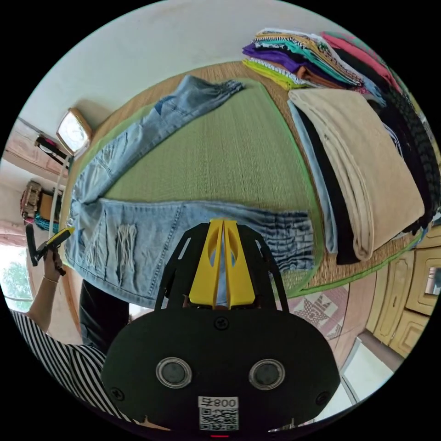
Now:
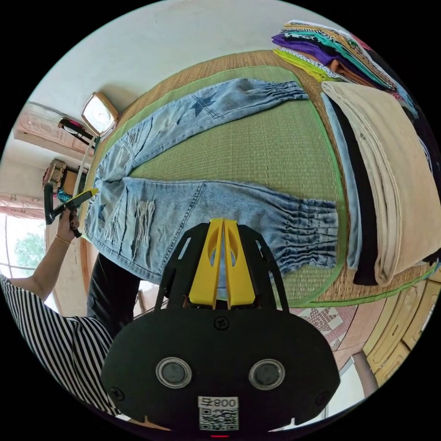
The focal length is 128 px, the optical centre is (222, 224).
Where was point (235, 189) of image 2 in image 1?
[214, 208]
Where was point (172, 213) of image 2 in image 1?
[154, 236]
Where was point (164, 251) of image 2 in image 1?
[151, 275]
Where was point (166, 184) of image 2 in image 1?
[146, 207]
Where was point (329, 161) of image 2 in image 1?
[300, 172]
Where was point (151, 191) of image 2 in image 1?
[131, 214]
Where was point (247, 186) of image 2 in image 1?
[225, 204]
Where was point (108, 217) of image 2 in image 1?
[88, 242]
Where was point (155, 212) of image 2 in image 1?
[137, 236]
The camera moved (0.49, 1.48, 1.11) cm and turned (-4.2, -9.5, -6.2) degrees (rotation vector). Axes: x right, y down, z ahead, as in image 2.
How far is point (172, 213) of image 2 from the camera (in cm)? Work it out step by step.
In image 1: (154, 236)
Lens distortion: too large to triangulate
Estimated depth ≈ 25.1 cm
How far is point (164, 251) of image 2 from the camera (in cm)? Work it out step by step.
In image 1: (151, 275)
Lens distortion: too large to triangulate
Estimated depth ≈ 24.9 cm
